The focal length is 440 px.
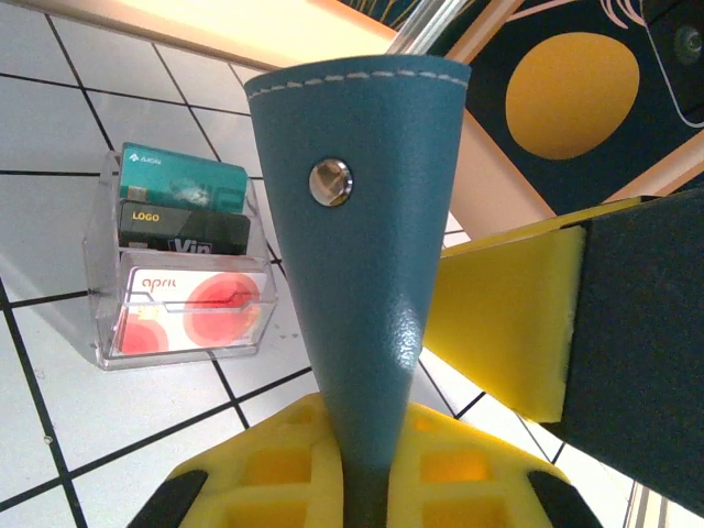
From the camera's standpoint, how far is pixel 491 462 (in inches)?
2.69

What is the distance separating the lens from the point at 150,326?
255 mm

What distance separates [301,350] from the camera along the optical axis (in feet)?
1.14

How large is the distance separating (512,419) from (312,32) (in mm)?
583

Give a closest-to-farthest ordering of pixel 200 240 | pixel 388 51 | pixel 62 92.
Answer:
pixel 200 240 → pixel 62 92 → pixel 388 51

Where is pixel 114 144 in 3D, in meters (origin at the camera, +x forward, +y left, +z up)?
(0.356, 0.194, 0.100)

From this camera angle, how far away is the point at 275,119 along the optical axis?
0.06 m

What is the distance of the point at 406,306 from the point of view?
61mm

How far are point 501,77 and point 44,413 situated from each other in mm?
717

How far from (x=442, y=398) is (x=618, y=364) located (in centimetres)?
36.9

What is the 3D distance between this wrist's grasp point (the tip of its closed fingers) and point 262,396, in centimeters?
22.4

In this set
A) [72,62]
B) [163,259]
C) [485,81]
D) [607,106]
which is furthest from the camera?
[485,81]

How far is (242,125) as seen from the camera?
48.6 centimetres

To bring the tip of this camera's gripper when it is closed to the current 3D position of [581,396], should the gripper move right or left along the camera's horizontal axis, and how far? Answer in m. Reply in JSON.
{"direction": "right", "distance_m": 0.037}

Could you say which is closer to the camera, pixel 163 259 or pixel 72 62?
pixel 163 259

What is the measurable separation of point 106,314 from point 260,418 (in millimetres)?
118

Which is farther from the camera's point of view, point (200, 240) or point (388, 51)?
point (388, 51)

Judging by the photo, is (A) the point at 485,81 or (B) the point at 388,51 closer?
(A) the point at 485,81

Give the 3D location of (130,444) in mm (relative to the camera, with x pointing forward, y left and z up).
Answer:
(235, 120, -97)

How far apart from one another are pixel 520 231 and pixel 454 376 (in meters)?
0.39

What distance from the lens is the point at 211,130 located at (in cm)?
44.8

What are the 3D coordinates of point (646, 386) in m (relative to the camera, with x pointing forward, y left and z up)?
(0.065, -0.045, -0.018)

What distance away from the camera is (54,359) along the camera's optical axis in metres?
0.24

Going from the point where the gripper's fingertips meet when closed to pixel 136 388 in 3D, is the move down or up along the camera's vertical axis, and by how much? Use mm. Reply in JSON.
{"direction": "down", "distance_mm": 38}

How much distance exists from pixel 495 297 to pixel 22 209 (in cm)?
31.1

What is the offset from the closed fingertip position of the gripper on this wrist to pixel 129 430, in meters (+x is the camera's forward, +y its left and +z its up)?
(0.145, 0.124, -0.057)

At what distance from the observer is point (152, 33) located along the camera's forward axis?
19.49 inches
